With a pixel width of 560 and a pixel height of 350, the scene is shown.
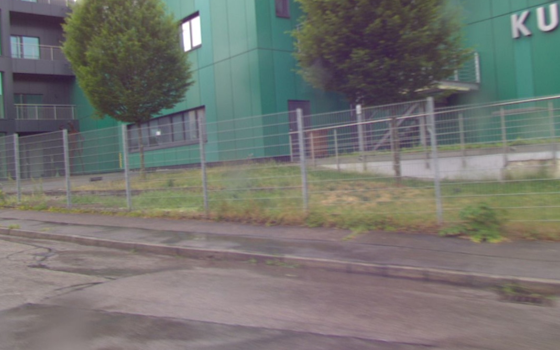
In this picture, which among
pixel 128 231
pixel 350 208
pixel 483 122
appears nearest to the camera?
pixel 350 208

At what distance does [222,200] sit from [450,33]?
21.3 ft

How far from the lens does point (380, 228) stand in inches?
350

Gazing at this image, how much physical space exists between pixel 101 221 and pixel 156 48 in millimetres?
7306

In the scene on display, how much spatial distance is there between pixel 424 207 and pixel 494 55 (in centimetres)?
915

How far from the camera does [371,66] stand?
10643 mm

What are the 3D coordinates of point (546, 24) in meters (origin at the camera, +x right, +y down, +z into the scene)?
(8.06, -4.42, 15.45)

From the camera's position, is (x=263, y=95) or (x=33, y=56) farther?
(x=33, y=56)

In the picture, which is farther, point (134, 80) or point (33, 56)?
point (33, 56)

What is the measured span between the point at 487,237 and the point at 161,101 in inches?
517

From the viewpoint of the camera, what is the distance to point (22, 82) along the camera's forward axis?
38.2 meters

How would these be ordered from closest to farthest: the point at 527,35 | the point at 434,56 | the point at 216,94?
the point at 434,56
the point at 527,35
the point at 216,94

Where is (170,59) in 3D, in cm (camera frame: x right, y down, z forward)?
(-378, -386, 1792)

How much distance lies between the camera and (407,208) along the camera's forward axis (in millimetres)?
10079

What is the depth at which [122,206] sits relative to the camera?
13.6m

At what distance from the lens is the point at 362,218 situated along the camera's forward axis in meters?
9.00

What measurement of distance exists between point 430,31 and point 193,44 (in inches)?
559

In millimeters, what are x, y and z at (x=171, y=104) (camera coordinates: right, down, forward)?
(-3817, -2404, 18278)

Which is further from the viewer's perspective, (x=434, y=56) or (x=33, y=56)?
(x=33, y=56)

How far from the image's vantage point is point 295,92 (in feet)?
66.1

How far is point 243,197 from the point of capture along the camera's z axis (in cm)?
1260

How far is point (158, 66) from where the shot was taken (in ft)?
60.4

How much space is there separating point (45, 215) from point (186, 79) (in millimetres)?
6797
